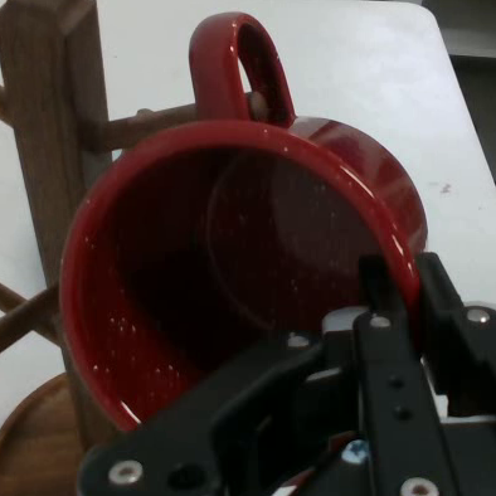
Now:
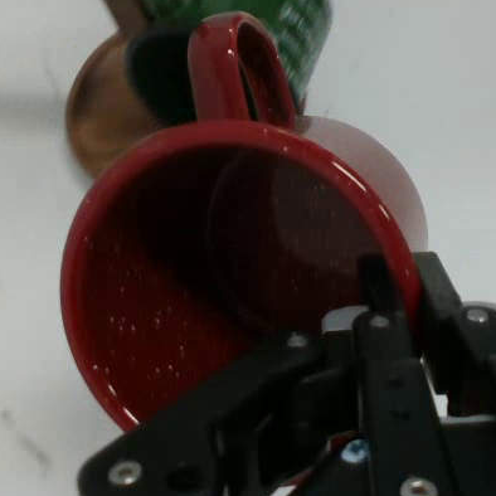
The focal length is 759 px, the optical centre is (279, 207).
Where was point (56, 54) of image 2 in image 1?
out of view
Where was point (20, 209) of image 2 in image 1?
out of view
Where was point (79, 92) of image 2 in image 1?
[1, 443]
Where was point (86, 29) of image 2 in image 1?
[17, 354]
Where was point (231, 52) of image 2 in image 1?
moved
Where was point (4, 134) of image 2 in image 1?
out of view
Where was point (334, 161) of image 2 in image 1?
moved
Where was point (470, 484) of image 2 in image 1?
on the gripper
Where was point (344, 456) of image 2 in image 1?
on the gripper
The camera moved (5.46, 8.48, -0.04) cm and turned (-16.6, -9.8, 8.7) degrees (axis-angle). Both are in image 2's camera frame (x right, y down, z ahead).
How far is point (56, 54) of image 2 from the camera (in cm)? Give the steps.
In image 1: out of view, so can't triangulate
Depth ≈ 50.9 cm
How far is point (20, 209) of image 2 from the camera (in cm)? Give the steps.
In image 1: out of view, so can't triangulate
Depth ≈ 45.7 cm
